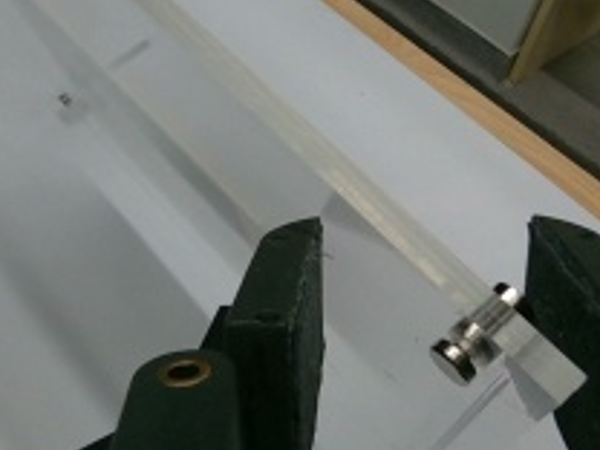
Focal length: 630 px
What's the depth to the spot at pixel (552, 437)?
0.31 m
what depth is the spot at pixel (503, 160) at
0.44 m
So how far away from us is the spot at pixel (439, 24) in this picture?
1.61 m
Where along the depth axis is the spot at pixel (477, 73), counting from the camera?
1.55 m
